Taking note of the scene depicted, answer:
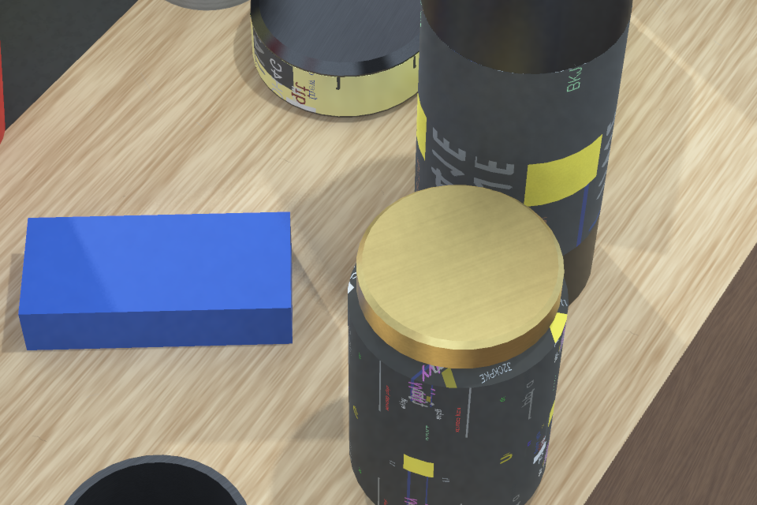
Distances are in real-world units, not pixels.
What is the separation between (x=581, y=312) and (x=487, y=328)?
0.164 meters

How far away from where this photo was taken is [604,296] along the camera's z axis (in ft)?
2.604

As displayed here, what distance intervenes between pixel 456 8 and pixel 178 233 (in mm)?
182

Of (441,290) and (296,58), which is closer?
(441,290)

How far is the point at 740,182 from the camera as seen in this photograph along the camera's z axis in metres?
0.832

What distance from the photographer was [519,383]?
0.648 meters

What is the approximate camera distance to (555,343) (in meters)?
0.652

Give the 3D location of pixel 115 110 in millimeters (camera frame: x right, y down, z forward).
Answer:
(-118, -63, 856)

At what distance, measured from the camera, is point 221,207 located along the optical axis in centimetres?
82.2

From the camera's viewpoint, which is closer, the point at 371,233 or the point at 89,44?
the point at 371,233

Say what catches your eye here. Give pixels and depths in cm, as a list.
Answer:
- block (157,281): 76.6 cm

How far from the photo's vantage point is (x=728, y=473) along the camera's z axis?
1747mm

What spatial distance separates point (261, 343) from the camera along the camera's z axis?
30.59 inches

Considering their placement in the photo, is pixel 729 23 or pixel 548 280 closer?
pixel 548 280

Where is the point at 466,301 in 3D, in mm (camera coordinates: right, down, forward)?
(29, 16, 638)

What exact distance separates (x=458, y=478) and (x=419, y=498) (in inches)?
0.87

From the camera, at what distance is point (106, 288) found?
2.506 ft

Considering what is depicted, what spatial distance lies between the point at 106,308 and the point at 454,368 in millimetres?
179
